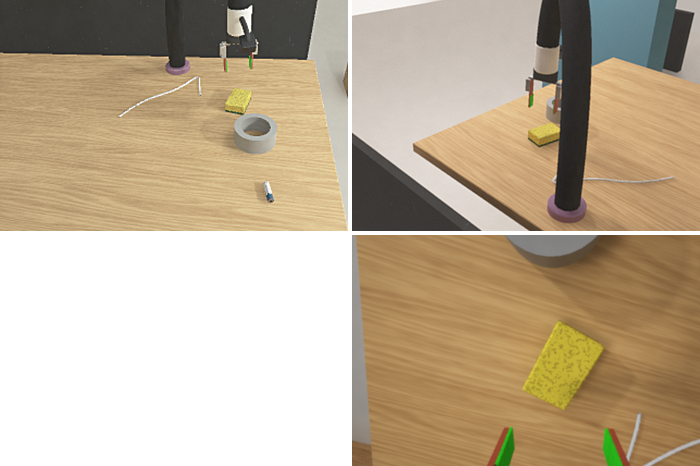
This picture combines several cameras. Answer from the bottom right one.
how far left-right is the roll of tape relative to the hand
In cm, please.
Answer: 0.3 cm left
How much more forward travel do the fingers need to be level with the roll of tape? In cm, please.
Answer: around 6.2 cm
